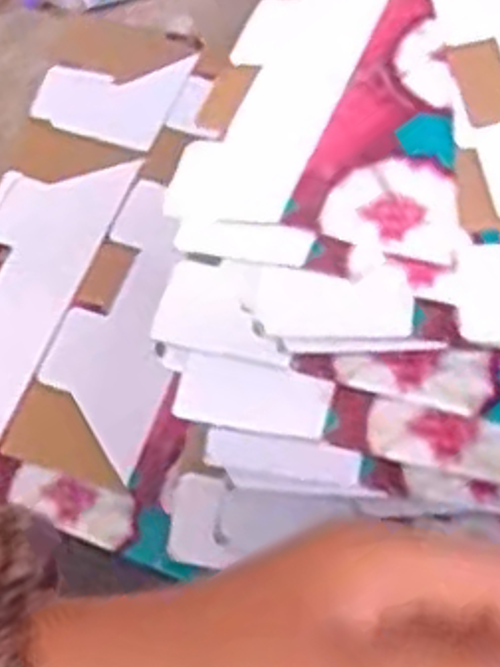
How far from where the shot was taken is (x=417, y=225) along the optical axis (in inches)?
25.90

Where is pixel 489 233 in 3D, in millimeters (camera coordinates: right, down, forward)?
(134, -58, 642)

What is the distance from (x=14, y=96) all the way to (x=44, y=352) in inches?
11.52

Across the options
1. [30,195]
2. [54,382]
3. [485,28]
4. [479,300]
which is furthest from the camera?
[30,195]

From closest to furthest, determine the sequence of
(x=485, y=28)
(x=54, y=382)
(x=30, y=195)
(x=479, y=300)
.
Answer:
(x=479, y=300)
(x=485, y=28)
(x=54, y=382)
(x=30, y=195)

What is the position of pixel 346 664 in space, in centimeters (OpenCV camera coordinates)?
(2.3, 8.2, 29.3)

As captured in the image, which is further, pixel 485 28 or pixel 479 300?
pixel 485 28

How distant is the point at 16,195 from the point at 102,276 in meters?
0.12

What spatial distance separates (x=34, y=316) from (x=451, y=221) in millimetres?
343

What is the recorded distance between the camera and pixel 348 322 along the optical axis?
660 millimetres

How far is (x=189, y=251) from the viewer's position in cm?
70.8

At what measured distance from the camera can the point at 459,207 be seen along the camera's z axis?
2.145ft

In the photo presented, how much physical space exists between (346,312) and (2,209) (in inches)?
14.39

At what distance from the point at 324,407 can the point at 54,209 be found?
34.7cm

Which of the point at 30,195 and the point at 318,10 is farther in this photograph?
the point at 30,195

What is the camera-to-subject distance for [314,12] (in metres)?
0.77

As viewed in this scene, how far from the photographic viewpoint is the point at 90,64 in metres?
1.00

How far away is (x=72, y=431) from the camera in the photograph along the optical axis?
79.8cm

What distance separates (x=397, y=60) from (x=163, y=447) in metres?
0.30

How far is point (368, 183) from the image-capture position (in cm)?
67.6

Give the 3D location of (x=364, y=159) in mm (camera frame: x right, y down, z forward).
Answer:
(70, -108, 687)

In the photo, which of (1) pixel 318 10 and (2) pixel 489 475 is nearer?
(2) pixel 489 475

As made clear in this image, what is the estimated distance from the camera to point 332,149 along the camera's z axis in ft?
2.29
